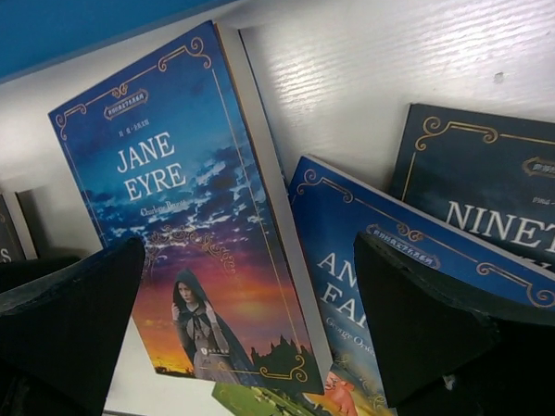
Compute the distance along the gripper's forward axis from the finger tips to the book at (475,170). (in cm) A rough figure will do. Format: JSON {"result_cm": 4}
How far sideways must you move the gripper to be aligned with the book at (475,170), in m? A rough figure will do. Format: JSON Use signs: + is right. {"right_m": 0.11}
